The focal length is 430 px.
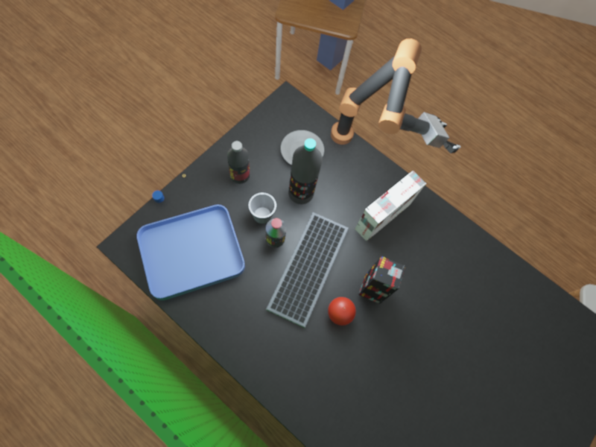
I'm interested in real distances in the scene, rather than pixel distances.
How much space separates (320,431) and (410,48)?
1.071 metres

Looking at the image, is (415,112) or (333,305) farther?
(415,112)

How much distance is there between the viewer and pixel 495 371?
51.45 inches

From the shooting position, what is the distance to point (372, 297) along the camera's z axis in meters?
1.329

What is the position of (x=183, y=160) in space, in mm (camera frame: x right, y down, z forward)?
(-632, -348, 2390)

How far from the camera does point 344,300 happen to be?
4.207 feet

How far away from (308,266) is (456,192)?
4.627 feet

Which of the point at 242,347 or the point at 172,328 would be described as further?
the point at 172,328

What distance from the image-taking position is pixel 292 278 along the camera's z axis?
135.3cm

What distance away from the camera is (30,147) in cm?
234.9

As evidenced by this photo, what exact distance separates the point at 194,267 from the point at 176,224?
0.513ft

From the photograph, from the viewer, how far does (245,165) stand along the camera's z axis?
4.530 ft

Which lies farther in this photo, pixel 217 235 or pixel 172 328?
pixel 172 328

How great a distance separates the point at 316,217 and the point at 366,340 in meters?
0.422

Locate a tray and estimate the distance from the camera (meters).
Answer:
[190,252], 1.371 meters

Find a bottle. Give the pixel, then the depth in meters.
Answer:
(238,163), 1.352 meters

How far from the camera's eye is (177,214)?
1.418 meters

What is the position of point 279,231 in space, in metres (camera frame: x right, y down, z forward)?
(-0.055, 0.024, 1.301)

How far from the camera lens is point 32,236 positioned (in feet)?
7.113

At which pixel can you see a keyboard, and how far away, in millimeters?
(308, 270), 1367 millimeters
